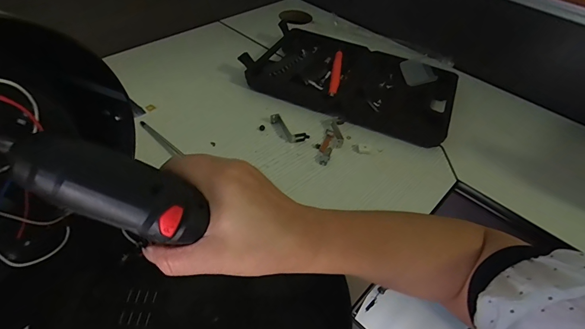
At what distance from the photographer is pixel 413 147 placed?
1.697 feet

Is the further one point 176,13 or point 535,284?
point 176,13

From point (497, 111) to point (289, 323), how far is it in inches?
23.47

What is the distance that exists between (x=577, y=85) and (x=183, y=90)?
0.699m

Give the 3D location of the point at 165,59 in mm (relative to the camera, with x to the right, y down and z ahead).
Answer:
(-232, -191, 625)

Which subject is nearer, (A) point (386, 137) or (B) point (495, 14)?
(A) point (386, 137)

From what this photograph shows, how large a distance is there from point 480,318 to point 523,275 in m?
0.047

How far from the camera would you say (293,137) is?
0.502 metres

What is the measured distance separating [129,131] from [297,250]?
0.230 m

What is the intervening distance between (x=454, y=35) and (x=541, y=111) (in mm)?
249

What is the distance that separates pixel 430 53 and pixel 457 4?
0.318ft

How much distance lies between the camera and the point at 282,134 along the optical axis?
51.9 cm

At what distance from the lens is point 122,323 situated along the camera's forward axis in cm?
30.6

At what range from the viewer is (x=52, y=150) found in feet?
0.639

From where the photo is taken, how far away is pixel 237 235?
0.697 ft

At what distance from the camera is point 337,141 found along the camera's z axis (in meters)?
0.503

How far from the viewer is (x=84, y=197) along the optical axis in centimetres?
19.2

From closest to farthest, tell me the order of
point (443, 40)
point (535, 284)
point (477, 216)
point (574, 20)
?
point (535, 284), point (477, 216), point (574, 20), point (443, 40)

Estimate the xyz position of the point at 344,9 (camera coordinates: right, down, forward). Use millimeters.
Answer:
(130, -392, 863)

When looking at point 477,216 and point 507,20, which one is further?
point 507,20

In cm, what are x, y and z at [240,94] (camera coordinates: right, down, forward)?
(-8.7, -11.7, 57.5)

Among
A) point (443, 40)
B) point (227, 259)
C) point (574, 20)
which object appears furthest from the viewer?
point (443, 40)

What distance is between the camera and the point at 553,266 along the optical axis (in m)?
0.247
